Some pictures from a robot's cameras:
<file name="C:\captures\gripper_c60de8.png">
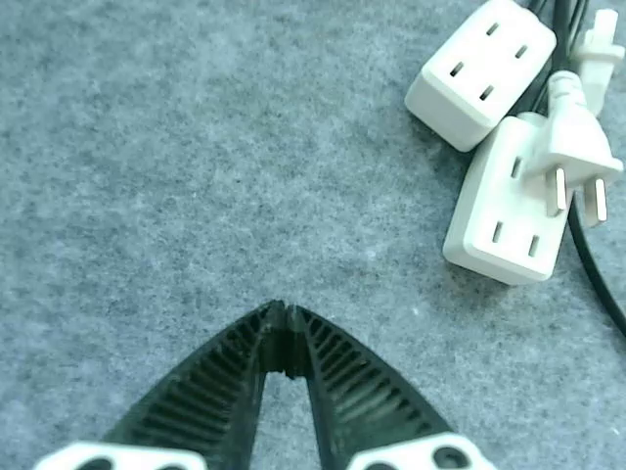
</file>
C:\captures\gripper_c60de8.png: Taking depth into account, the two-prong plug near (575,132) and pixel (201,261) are 11.7 cm apart.
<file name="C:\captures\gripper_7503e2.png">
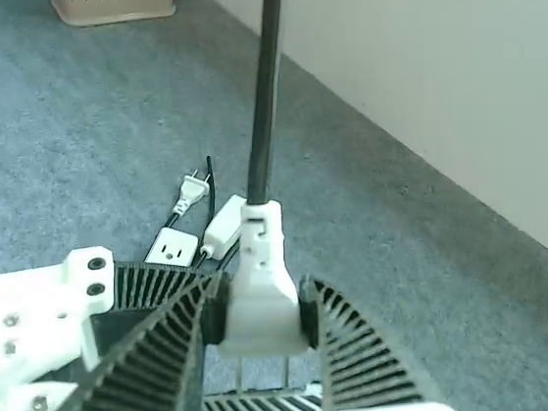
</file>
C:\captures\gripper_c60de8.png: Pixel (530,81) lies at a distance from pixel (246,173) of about 9.5 cm.
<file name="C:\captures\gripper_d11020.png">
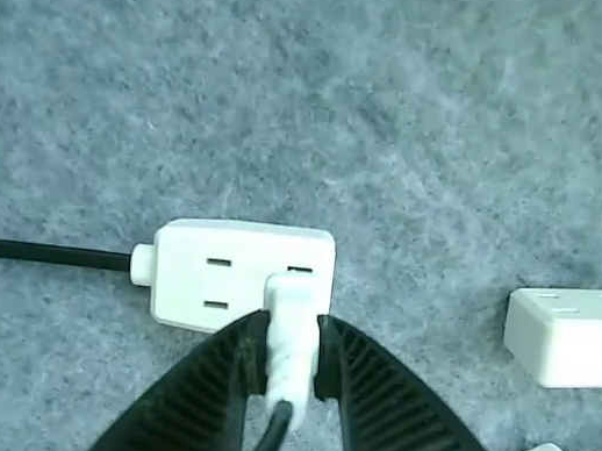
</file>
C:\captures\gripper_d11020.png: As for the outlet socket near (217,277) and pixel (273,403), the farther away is the outlet socket near (217,277).
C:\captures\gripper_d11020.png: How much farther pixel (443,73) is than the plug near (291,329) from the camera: 3.9 cm.
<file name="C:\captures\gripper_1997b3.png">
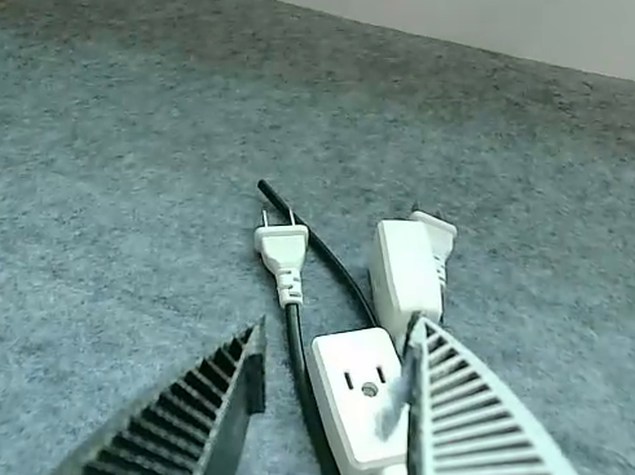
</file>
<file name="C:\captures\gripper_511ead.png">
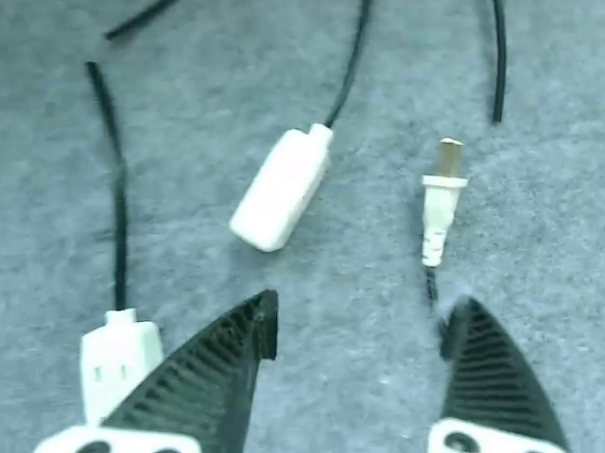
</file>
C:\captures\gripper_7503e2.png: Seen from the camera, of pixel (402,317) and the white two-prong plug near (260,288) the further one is pixel (402,317).
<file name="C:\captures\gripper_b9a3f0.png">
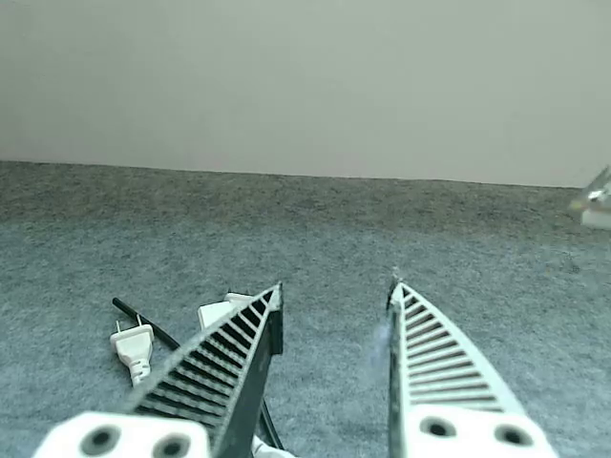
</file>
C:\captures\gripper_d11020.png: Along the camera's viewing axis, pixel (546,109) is 16.2 cm out.
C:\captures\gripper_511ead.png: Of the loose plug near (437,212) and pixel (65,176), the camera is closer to the loose plug near (437,212).
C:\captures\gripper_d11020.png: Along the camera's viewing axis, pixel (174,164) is 16.0 cm out.
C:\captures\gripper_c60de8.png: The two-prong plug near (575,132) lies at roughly 12.5 cm from the camera.
